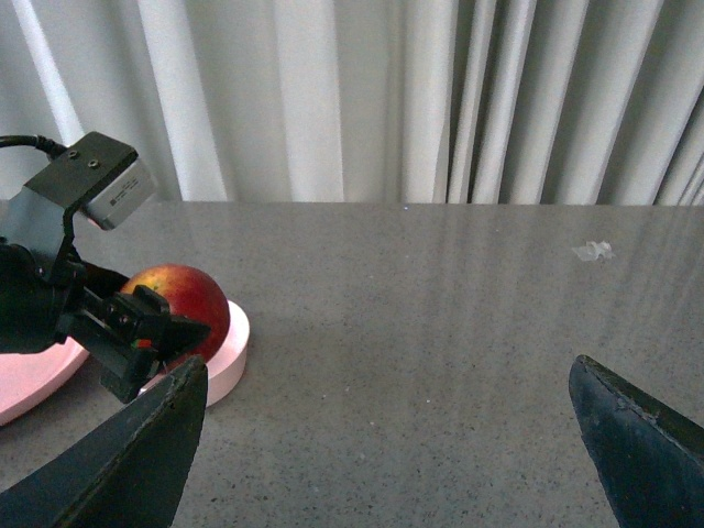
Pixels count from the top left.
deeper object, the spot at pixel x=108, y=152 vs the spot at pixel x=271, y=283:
The spot at pixel x=271, y=283
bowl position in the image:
x=229, y=352
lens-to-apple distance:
30 cm
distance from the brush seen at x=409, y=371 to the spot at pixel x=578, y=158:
Brush not found
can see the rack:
No
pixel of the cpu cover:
No cpu cover in view
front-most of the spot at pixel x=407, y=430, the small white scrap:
The spot at pixel x=407, y=430
